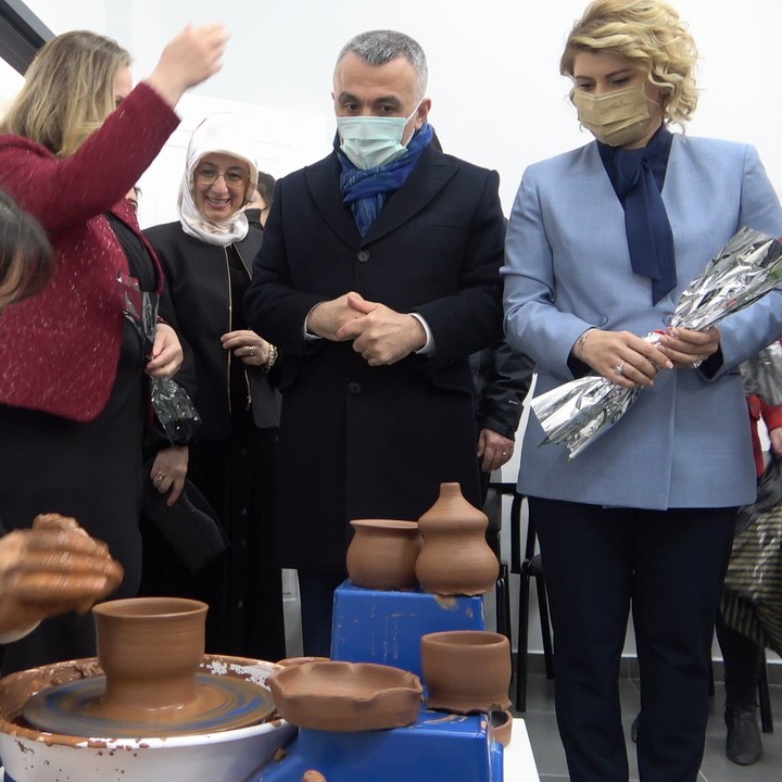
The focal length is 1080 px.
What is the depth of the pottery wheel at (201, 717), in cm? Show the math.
Endpoints: (19, 711), (275, 703)
Real size ≈ 28.6 cm
Size in pixels = √((275 − 19)² + (711 − 703)²) = 256 px
Distance from the camera = focal length × real size / size in pixels = 1080 × 28.6 / 256 = 120.7 cm
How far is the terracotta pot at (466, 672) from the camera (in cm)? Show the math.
Endpoints: (422, 670), (511, 670)
Real size ≈ 10.1 cm
Size in pixels = 511 − 422 = 89 px
Distance from the camera = focal length × real size / size in pixels = 1080 × 10.1 / 89 = 122.6 cm
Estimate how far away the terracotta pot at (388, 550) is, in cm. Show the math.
Endpoints: (346, 554), (418, 554)
Real size ≈ 10.3 cm
Size in pixels = 418 − 346 = 72 px
Distance from the camera = focal length × real size / size in pixels = 1080 × 10.3 / 72 = 154.5 cm
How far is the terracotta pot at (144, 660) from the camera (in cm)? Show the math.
Endpoints: (150, 598), (150, 722)
Real size ≈ 14.2 cm
Size in pixels = 722 − 598 = 124 px
Distance from the camera = focal length × real size / size in pixels = 1080 × 14.2 / 124 = 123.7 cm
